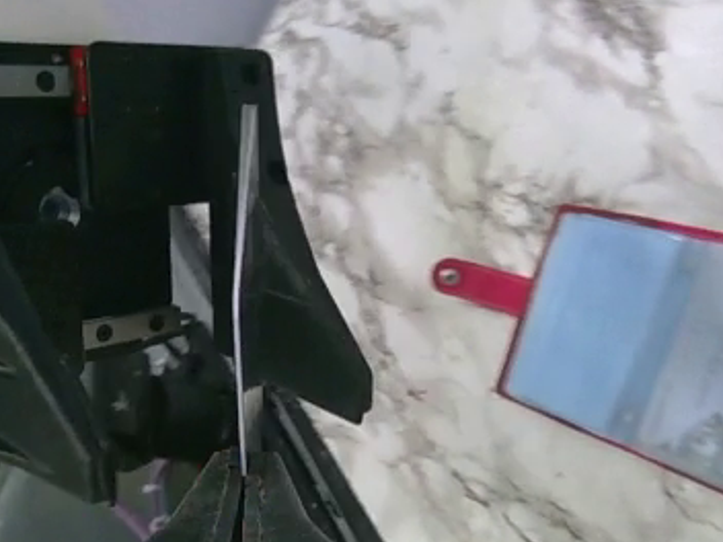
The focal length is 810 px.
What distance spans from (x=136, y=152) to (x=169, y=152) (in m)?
0.01

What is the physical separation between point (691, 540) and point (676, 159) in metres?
0.17

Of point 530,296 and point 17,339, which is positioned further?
point 530,296

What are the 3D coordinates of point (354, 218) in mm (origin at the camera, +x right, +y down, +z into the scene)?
(-6, -35, 557)

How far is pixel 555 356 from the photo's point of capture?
404mm

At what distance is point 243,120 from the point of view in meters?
0.25

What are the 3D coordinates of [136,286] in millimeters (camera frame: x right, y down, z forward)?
(-75, 5, 263)

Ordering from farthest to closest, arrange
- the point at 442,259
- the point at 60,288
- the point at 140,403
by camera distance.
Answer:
the point at 140,403, the point at 442,259, the point at 60,288

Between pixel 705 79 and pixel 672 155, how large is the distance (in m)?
0.04

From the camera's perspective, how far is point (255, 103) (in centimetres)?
25.5

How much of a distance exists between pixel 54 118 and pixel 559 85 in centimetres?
29.7

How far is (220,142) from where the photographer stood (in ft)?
0.84

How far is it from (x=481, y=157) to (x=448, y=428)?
15.8cm

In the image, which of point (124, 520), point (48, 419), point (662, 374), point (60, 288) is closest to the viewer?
point (48, 419)

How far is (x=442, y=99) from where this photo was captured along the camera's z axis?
52.0 cm

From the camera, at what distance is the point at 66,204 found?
0.24 m

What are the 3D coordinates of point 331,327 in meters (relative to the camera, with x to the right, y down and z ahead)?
(-0.009, 0.016, 0.226)

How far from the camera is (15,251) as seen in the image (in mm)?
228

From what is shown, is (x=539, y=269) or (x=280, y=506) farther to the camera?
(x=539, y=269)

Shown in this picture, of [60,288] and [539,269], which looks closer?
[60,288]

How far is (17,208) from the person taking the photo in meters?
0.23

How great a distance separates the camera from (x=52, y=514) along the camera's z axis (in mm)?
828

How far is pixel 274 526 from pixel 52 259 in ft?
0.54
